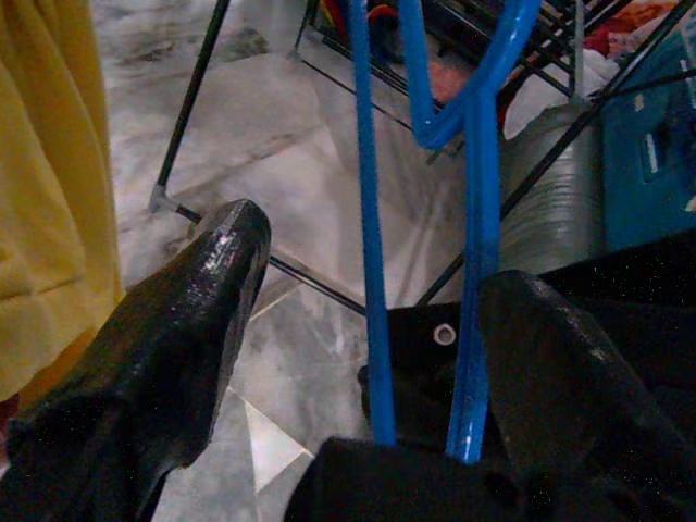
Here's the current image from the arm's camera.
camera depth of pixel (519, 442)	0.076m
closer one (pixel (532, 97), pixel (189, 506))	pixel (189, 506)
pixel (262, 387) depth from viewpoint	0.781m
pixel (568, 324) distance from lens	0.073m
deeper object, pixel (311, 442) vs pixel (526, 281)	pixel (311, 442)
